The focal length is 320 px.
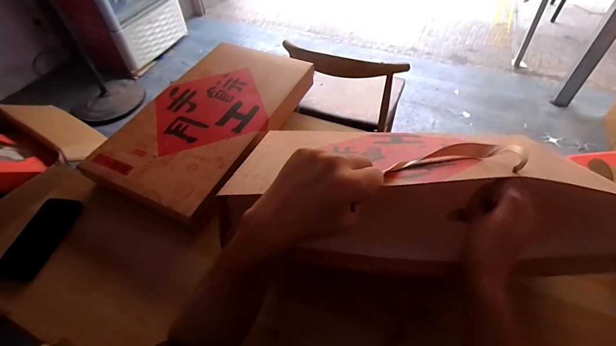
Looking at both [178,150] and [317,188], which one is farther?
[178,150]

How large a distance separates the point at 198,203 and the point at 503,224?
0.450 meters

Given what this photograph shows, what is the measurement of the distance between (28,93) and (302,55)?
6.727 ft

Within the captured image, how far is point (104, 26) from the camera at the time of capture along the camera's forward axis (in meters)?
2.018

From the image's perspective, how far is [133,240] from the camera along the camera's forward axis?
1.943 ft

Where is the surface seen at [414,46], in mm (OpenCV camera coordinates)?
(804, -949, 2377)

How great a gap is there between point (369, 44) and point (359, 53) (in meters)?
0.139

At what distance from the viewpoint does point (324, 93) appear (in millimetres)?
1369

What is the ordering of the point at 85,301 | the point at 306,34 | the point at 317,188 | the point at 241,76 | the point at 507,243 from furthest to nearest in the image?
the point at 306,34 → the point at 241,76 → the point at 85,301 → the point at 507,243 → the point at 317,188

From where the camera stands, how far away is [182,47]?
101.80 inches

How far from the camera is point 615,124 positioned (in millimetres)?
1647

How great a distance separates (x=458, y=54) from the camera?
2272mm

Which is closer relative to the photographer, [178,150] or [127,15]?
[178,150]

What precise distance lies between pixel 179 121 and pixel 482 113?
176.7 cm

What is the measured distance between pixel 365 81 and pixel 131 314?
126.3 cm

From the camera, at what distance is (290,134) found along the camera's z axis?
0.640m

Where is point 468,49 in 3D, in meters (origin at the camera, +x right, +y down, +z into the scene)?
(1.206, -0.930, 2.368)

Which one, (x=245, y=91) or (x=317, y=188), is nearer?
(x=317, y=188)

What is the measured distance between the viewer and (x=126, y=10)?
2.065 meters

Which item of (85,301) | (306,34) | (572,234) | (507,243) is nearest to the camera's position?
(507,243)

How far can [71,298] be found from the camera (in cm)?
52.9

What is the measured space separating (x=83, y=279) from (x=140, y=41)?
2106 millimetres

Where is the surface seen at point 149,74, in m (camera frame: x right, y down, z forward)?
(-1.106, -0.694, 2.246)
